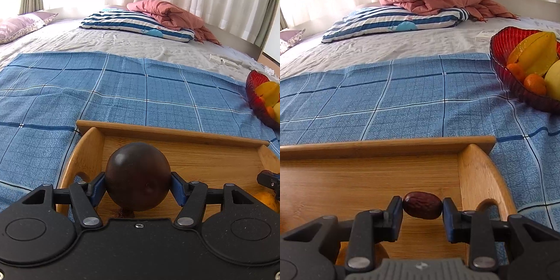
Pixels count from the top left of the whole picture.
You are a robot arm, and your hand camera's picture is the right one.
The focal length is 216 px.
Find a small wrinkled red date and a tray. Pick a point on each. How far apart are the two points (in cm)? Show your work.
Small wrinkled red date: at (423, 205), depth: about 12.8 cm
Tray: at (356, 179), depth: about 21.7 cm
Offset across the image: about 7.0 cm
Depth offset = 21.7 - 12.8 = 8.9 cm
Total distance = sqrt(offset across the image^2 + depth offset^2) = sqrt(7.0^2 + 8.9^2) = 11.3 cm
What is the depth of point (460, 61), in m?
0.435
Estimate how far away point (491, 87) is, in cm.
35.1
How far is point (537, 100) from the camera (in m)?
0.282
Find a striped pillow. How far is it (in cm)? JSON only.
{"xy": [396, 22], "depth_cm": 82.5}
